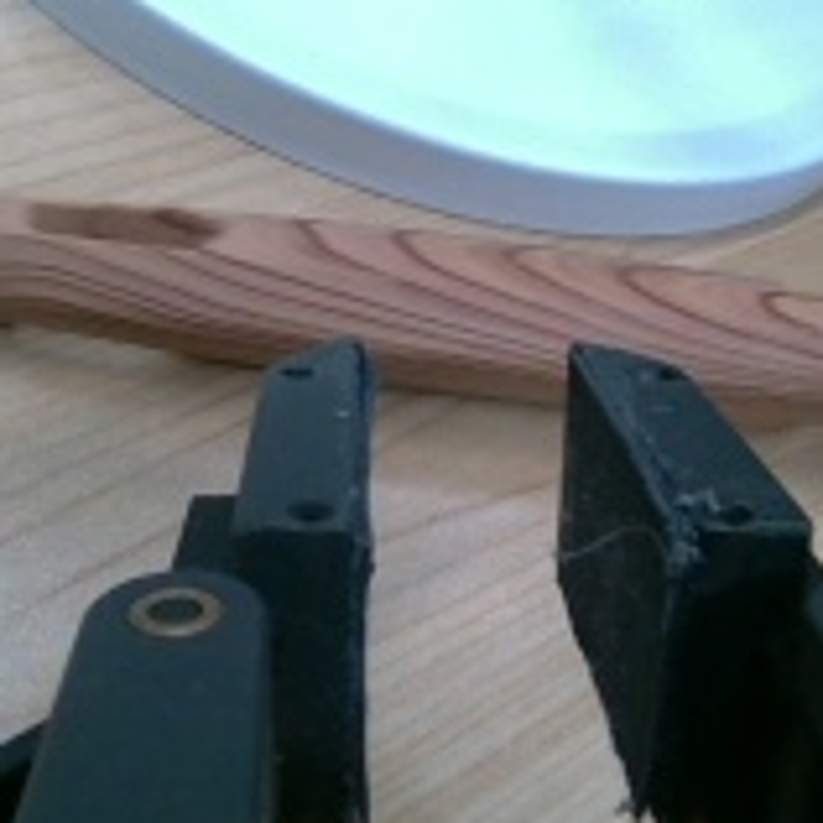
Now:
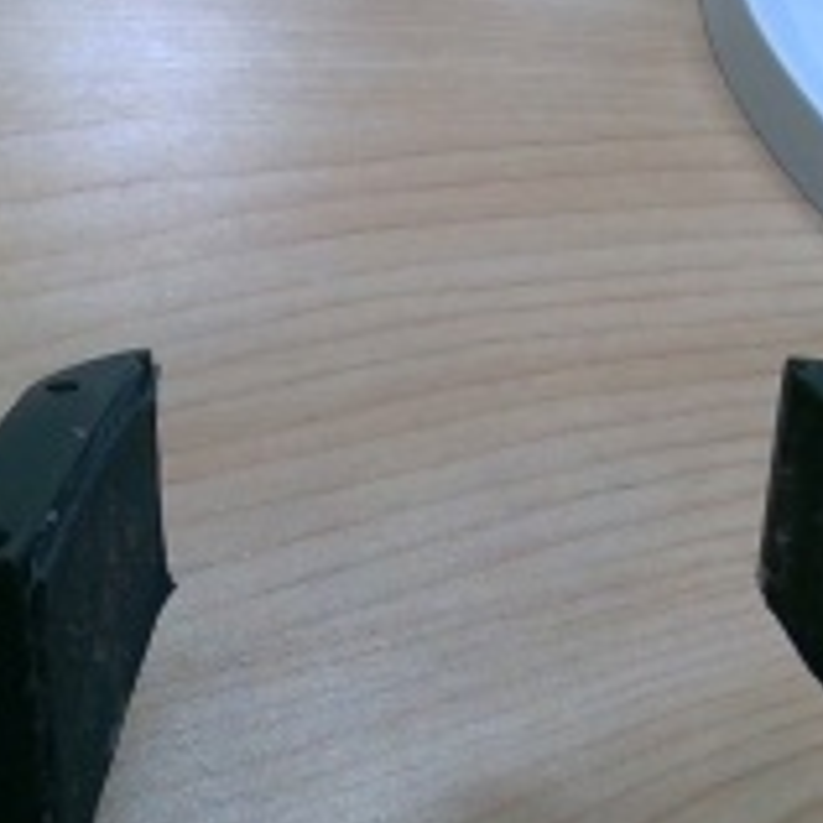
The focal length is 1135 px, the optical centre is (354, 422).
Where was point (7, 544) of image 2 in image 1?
on the gripper
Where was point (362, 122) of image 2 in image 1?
out of view
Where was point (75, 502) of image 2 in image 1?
on the gripper
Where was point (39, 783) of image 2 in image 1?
on the gripper
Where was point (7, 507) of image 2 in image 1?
on the gripper
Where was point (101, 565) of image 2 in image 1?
on the gripper
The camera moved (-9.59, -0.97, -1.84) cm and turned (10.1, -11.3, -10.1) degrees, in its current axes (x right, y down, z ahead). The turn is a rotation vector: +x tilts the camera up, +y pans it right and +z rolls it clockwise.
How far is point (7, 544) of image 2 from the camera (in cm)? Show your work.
Same point in image 1: it moves with the camera, so can't triangulate
Depth ≈ 6.7 cm
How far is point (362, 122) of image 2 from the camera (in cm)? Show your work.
Same point in image 1: out of view, so can't triangulate
Depth ≈ 18.3 cm
